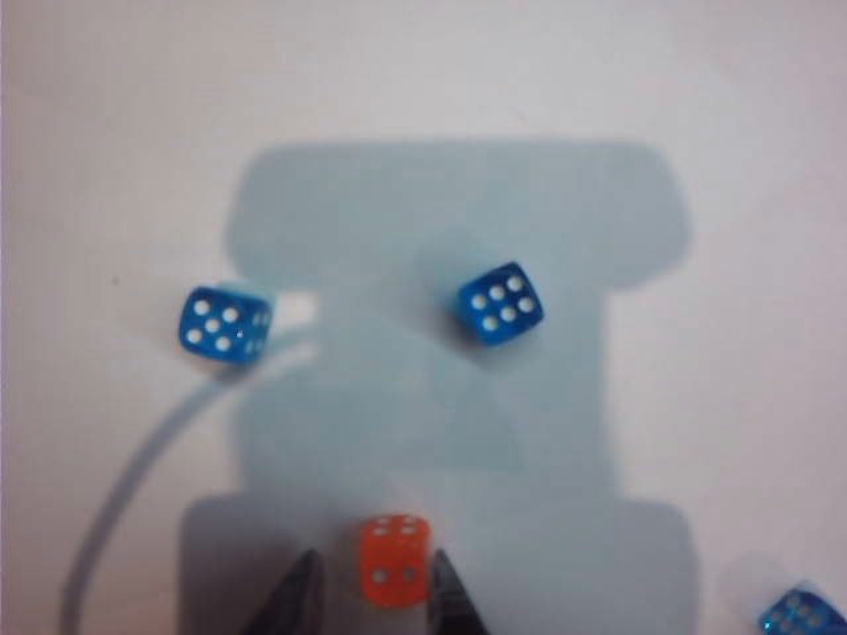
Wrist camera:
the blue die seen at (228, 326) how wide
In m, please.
About 0.015 meters.
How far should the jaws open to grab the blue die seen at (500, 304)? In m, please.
Roughly 0.012 meters.
